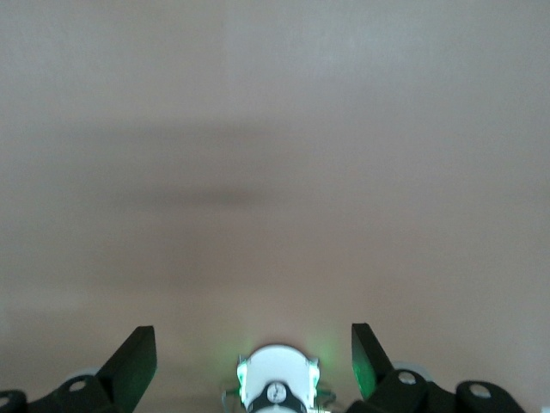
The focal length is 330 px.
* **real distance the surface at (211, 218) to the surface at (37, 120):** 35.3 cm
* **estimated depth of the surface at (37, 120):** 58.6 cm
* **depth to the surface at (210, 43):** 53.2 cm
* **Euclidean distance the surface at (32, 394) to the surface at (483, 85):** 118.9 cm
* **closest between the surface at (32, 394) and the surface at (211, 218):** The surface at (211, 218)
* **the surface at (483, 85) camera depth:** 53.9 cm
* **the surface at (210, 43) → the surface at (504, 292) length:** 73.3 cm
